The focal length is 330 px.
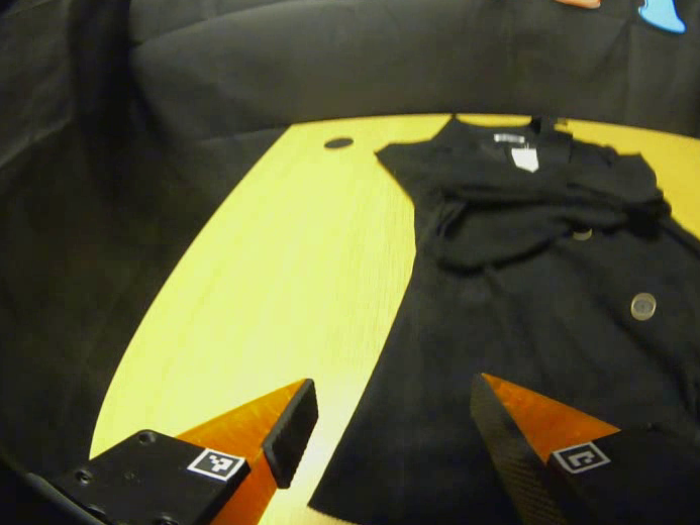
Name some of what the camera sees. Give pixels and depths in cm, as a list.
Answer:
- garment [551, 298]: 20.7 cm

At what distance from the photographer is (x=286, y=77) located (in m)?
0.598

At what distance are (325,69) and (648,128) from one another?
2.738ft

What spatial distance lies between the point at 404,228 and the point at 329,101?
1.632 feet

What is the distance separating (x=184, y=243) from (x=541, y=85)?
99.6 cm

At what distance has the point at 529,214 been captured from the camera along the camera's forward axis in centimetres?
25.5

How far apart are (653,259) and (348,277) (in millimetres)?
288

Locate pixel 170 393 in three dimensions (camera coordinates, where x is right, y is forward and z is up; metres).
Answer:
(-0.149, 0.211, -0.122)

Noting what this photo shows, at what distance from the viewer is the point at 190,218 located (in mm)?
825

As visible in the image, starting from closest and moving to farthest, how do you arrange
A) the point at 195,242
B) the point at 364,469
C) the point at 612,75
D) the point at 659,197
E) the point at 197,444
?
1. the point at 197,444
2. the point at 364,469
3. the point at 659,197
4. the point at 195,242
5. the point at 612,75

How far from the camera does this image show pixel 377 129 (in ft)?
1.844

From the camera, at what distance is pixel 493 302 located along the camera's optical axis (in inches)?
8.61

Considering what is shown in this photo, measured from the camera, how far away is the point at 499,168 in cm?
32.7

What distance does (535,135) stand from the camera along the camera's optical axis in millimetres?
408

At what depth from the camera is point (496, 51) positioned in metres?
0.486

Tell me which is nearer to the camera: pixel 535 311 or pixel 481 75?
pixel 535 311

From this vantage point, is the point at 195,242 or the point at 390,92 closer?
the point at 195,242

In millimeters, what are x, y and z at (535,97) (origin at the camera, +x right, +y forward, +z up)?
(411, 540, 421)
